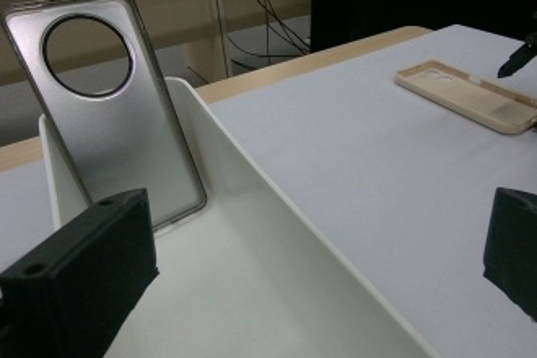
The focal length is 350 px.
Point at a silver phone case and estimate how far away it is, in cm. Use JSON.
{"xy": [108, 103], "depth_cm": 24.1}
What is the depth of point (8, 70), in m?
1.336
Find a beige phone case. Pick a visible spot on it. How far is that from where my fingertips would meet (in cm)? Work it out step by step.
Where the fingertips would meet: at (320, 199), depth ≈ 11.4 cm
Beige phone case: at (472, 95), depth ≈ 42.8 cm
Ahead = object depth - fingertip depth = 42.8 - 11.4 = 31.4 cm
Right of the fingertips ≈ 21.2 cm
Down from the fingertips ≈ -10.6 cm
Distance = √(ahead² + right² + down²) = √(31.4² + 21.2² + (-10.6)²) = 39.3 cm
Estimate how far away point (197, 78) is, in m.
2.053
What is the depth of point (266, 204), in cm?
18.1
